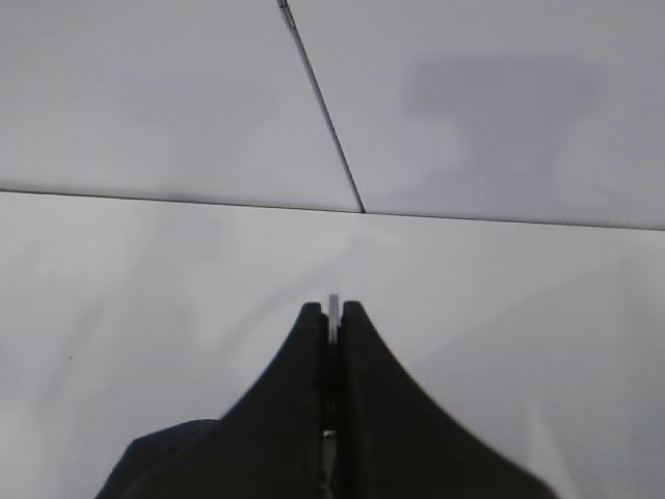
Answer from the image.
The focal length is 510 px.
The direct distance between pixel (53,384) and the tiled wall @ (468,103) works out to 0.339 meters.
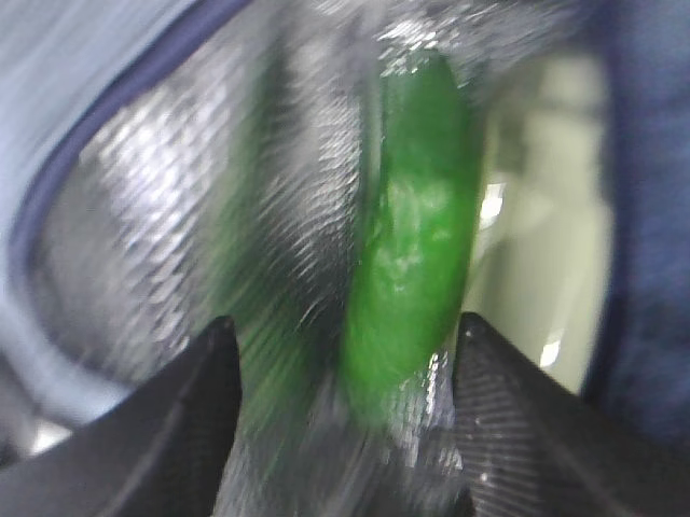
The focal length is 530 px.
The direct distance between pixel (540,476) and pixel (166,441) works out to 0.050 meters.
